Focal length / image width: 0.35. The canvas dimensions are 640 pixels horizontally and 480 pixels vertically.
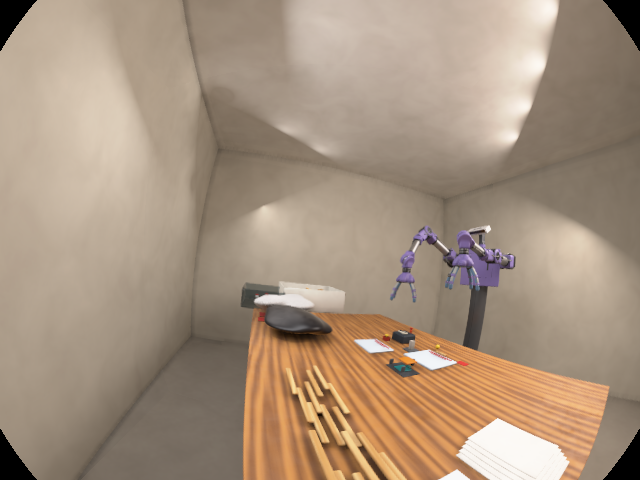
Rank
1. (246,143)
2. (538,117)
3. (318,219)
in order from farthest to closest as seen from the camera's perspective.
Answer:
1. (318,219)
2. (246,143)
3. (538,117)

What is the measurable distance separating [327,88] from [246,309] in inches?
103.56

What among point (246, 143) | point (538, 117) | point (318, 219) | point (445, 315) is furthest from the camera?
point (445, 315)

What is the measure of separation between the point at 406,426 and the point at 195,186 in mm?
2620

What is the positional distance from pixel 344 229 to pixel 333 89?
192.1 cm

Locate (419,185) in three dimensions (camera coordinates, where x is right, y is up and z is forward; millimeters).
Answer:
(1610, 882, 3306)

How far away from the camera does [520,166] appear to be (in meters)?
1.933

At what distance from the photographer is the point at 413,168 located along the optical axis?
2.782 meters

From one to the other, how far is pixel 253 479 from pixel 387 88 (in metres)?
2.169

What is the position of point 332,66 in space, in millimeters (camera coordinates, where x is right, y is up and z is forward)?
(93, 1289, 1314)

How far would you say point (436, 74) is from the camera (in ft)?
3.849

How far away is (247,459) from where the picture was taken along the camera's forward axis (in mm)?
273

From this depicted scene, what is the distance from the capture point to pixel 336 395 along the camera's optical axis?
0.566 m

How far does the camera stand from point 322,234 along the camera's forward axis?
303.6 centimetres

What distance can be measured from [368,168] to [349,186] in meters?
0.390

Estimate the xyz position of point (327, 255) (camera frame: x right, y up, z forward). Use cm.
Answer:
(10.2, -21.0, 302.9)

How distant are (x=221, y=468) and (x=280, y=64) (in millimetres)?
2627

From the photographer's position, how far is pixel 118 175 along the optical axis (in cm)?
80.9

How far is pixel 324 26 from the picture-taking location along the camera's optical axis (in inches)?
37.39

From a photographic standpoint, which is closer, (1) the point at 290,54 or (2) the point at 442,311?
(1) the point at 290,54

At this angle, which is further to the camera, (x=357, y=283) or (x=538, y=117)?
(x=357, y=283)

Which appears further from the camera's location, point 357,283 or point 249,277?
point 357,283

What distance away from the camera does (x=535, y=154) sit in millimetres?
1587
